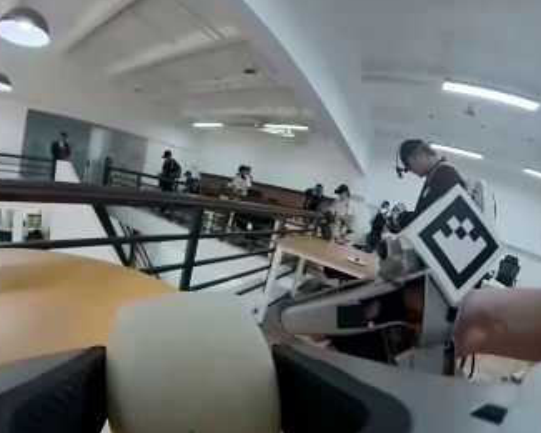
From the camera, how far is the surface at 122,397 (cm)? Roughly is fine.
8 cm

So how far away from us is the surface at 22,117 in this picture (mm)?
3868 mm

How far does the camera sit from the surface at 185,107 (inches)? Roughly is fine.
273 in

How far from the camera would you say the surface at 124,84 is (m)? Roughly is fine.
5.94 m

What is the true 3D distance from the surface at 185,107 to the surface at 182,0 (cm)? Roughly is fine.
431 cm

